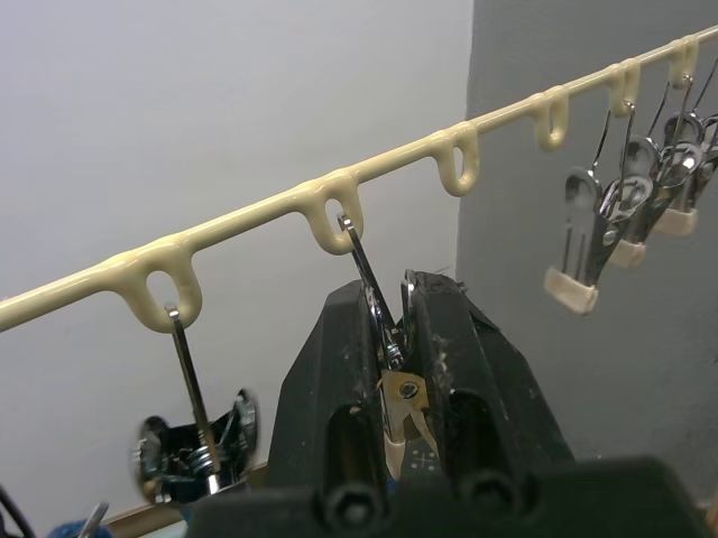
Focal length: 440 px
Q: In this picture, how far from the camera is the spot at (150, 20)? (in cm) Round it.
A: 62 cm.
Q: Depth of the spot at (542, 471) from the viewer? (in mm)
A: 51 mm.
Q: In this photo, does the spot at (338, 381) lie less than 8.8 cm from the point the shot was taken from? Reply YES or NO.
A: YES.
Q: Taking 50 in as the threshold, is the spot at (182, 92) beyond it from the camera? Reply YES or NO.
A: NO.
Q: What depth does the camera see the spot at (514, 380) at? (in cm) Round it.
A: 7 cm.
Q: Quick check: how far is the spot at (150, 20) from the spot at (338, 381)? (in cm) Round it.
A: 72 cm.
